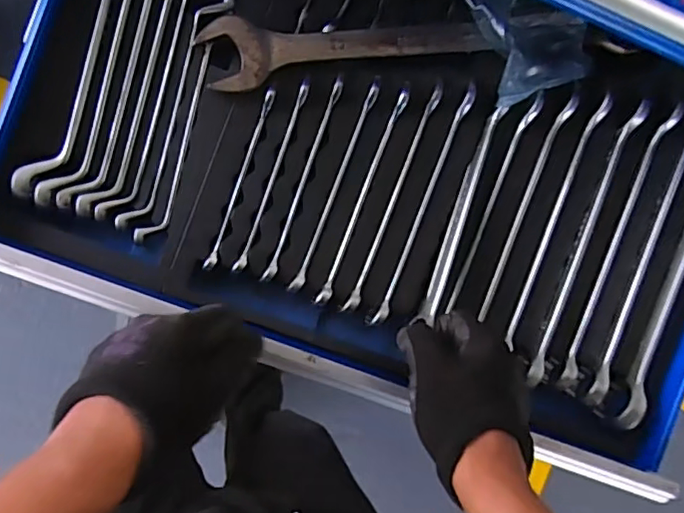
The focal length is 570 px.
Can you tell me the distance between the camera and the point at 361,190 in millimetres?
465

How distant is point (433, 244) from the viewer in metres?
0.479

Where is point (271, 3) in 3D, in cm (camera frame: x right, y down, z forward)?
(-5.4, -19.5, 43.0)

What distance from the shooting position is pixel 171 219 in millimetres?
427

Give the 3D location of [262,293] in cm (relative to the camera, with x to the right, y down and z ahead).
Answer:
(-6.5, 2.9, 45.8)

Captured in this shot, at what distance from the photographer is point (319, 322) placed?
475mm

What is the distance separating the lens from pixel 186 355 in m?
0.321

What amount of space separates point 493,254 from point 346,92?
0.180 metres

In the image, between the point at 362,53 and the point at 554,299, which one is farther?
the point at 554,299

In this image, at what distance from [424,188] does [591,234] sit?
0.490 feet

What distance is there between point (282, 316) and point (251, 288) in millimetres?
35

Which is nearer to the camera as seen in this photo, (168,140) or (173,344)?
(173,344)

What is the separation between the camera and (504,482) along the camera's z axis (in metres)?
0.364

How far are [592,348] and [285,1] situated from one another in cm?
38.3

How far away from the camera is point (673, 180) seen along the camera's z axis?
52.6 centimetres

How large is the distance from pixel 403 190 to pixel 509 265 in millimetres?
110

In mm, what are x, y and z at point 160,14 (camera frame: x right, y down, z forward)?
(-137, -184, 412)

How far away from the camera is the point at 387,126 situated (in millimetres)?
462

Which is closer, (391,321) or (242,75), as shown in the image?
(242,75)

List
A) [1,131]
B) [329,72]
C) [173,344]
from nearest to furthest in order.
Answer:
[173,344], [1,131], [329,72]

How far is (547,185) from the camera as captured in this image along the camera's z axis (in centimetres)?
50.2

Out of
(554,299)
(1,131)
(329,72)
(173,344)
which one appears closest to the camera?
(173,344)
